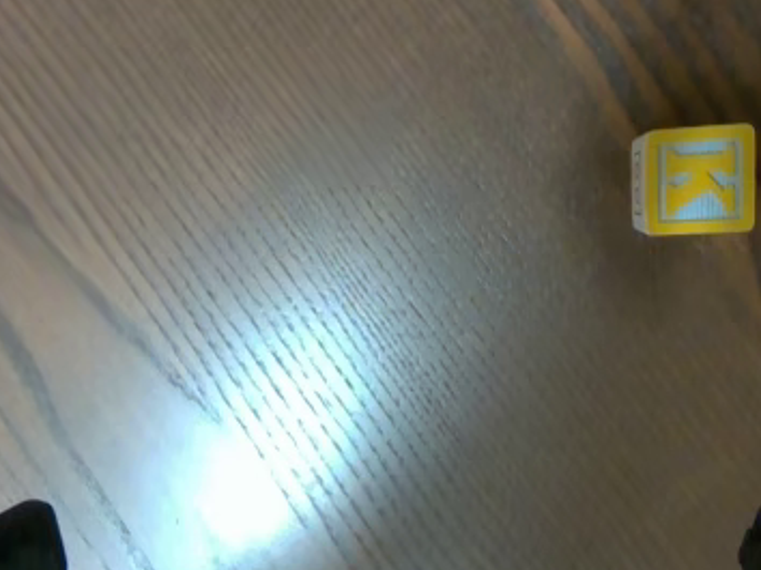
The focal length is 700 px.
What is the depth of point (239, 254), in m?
0.262
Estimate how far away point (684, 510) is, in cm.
24.4
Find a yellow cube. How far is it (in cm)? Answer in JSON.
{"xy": [688, 160], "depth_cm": 19.8}
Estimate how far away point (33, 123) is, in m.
0.271
